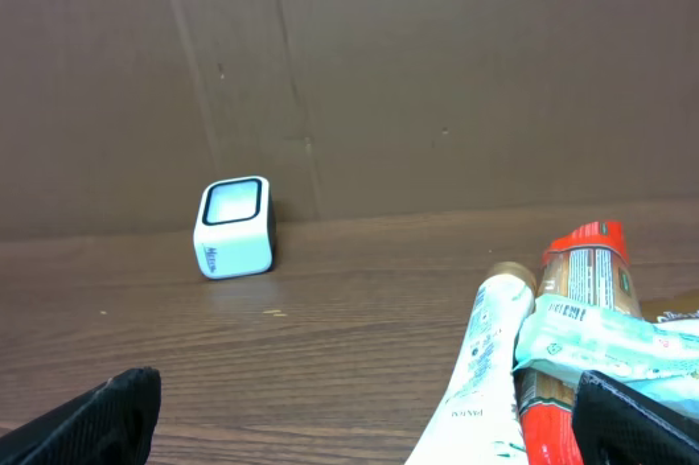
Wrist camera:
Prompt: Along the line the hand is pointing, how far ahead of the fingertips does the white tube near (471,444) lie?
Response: about 9.9 cm

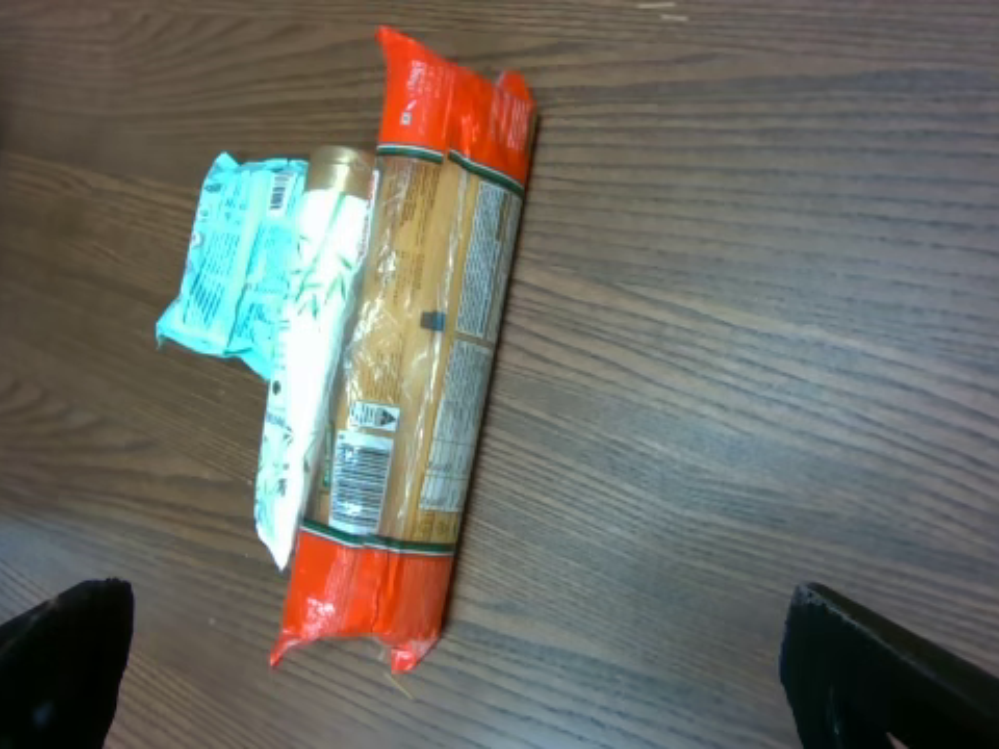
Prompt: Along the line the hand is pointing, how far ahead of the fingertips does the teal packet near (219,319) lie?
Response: about 28.4 cm

